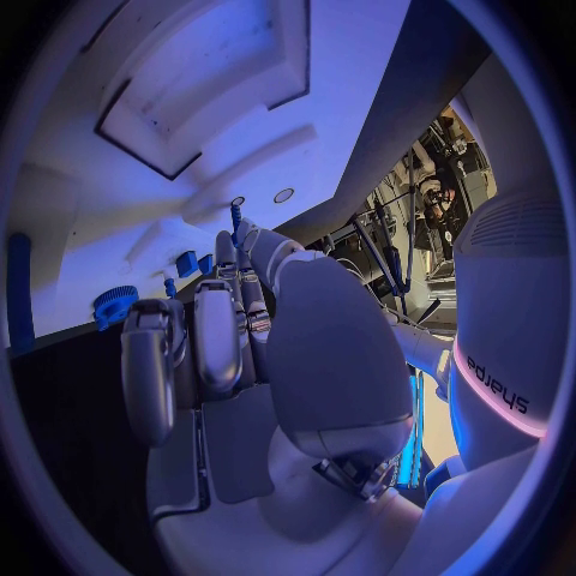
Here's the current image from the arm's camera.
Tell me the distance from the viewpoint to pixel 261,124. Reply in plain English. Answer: Pixel 261,124 sits 7.2 cm from the camera.
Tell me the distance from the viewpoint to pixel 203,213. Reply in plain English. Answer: Pixel 203,213 sits 11.8 cm from the camera.
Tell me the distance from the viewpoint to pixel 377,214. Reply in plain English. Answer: Pixel 377,214 sits 61.4 cm from the camera.
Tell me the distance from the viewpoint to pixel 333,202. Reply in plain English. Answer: Pixel 333,202 sits 28.5 cm from the camera.
